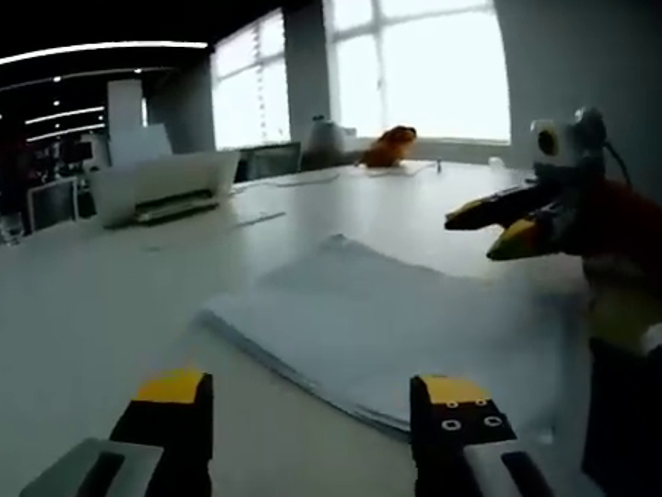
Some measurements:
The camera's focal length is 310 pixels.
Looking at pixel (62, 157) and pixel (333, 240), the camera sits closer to pixel (333, 240).
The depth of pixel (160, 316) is 0.261 meters.
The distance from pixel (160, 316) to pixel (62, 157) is 6.357 meters.
